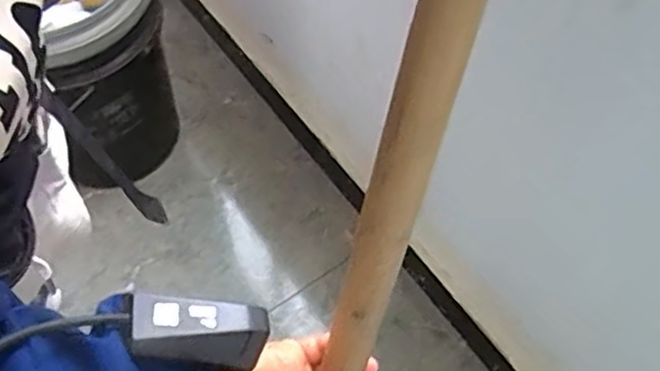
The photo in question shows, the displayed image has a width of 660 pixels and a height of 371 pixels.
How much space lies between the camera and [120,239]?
1244 millimetres

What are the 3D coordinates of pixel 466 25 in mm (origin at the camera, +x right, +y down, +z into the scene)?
(54, -63, 267)

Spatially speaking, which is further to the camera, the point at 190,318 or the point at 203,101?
the point at 203,101

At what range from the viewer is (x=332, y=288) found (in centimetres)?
113.3

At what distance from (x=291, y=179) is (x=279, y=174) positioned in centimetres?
3.1

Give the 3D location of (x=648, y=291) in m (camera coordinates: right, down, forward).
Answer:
(0.342, 0.114, 0.727)

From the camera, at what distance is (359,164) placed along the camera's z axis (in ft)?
3.772

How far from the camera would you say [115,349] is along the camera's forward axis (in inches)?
12.42

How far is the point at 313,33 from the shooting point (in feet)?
3.425

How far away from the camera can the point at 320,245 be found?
1.180 meters

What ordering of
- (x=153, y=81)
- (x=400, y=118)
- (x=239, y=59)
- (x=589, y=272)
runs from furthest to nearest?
(x=239, y=59) → (x=153, y=81) → (x=589, y=272) → (x=400, y=118)

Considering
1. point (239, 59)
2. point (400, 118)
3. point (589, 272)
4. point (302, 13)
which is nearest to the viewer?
point (400, 118)

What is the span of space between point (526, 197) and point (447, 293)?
0.334 m

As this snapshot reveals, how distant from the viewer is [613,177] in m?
0.688

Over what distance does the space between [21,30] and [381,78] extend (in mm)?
692

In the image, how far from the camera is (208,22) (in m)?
1.432

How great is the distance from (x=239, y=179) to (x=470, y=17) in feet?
3.578

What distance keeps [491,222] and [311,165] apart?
49.4 cm

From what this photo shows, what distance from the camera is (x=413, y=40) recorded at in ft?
0.928

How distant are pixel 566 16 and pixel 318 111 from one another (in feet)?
2.030

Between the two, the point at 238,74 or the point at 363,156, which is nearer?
the point at 363,156

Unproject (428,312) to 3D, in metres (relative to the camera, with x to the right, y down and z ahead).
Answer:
(0.171, 0.220, 1.173)

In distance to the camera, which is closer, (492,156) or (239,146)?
(492,156)
